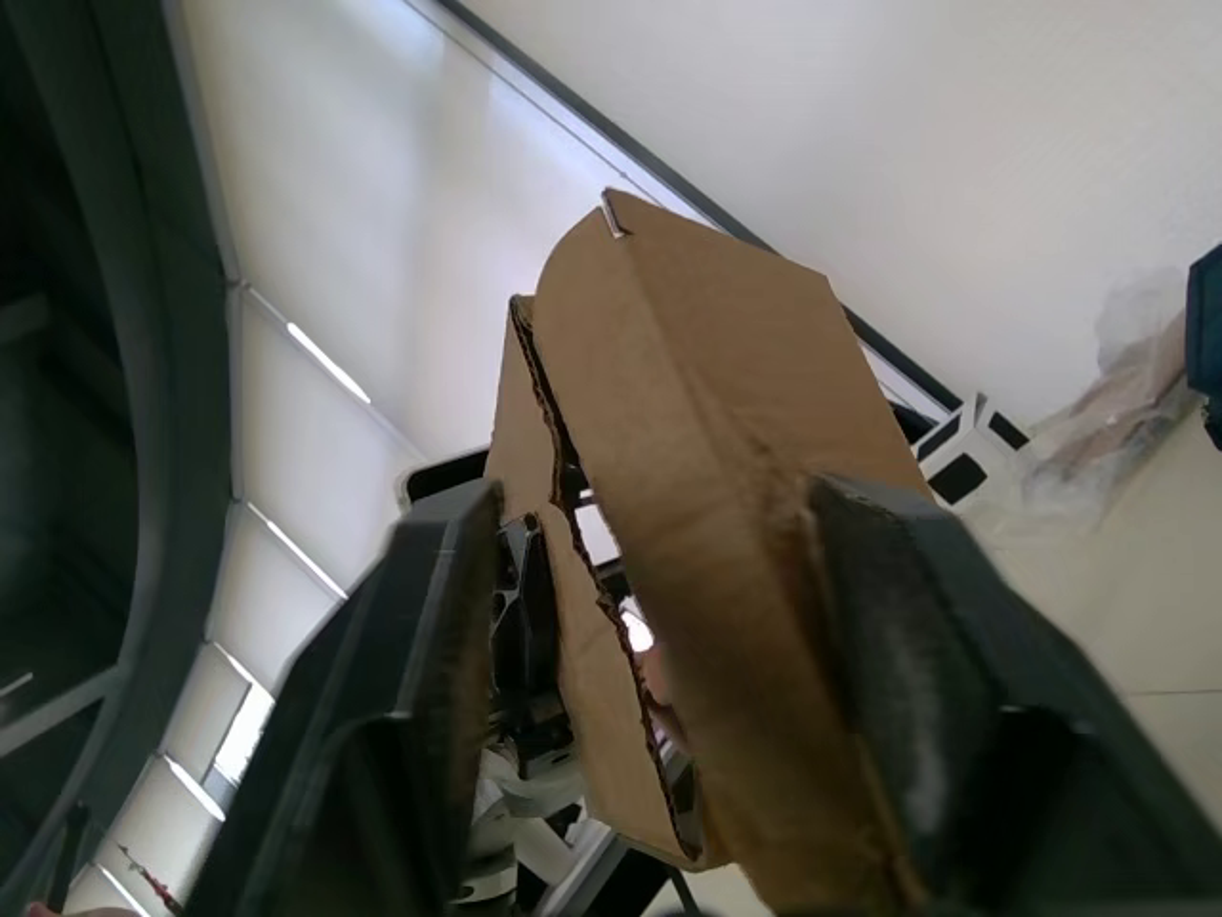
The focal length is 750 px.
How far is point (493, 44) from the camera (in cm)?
112.5
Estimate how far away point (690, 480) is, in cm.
9.4
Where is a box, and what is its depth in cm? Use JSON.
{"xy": [690, 363], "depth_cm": 9.8}
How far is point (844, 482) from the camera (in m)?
0.088
